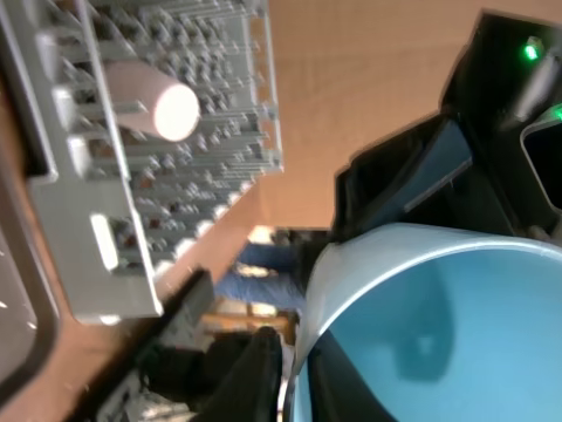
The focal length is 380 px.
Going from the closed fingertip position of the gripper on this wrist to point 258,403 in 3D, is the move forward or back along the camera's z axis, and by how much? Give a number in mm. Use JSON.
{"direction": "back", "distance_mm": 34}

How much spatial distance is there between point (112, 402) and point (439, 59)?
79.2 cm

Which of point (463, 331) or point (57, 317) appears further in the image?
point (57, 317)

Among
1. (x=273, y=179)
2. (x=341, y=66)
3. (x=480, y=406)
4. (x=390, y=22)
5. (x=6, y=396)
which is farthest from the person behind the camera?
(x=273, y=179)

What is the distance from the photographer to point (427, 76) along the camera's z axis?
0.769m

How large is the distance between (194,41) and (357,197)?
522 millimetres

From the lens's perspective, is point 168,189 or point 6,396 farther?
point 168,189

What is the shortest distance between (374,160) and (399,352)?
0.287 feet

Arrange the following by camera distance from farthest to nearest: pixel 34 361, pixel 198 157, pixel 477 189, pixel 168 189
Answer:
pixel 198 157
pixel 168 189
pixel 34 361
pixel 477 189

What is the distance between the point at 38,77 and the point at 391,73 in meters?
0.664

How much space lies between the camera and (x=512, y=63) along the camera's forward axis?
194mm

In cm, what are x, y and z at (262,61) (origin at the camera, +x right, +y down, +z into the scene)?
(-3.5, -29.4, 74.9)

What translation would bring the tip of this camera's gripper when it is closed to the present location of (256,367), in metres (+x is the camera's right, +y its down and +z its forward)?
(-0.006, -0.005, -0.024)

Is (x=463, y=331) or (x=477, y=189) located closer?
(x=463, y=331)

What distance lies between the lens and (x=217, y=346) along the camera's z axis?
1.494 feet

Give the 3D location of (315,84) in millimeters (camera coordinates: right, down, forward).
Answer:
(76, -276, 831)

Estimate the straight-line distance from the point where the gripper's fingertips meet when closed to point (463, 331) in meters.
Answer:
0.070

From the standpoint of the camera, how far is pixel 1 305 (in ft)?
1.053

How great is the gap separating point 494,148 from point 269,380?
0.519ft

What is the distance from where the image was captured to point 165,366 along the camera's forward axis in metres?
0.468

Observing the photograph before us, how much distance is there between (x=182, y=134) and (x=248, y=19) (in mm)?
404

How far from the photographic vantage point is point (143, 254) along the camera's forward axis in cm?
35.4

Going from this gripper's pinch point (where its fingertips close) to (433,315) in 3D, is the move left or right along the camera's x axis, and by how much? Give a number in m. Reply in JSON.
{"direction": "right", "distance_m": 0.053}

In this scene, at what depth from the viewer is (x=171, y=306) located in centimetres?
57.1

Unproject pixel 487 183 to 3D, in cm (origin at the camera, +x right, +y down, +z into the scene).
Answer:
(9.4, -1.3, 16.9)

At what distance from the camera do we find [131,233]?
356mm

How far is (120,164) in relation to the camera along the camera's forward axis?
1.048ft
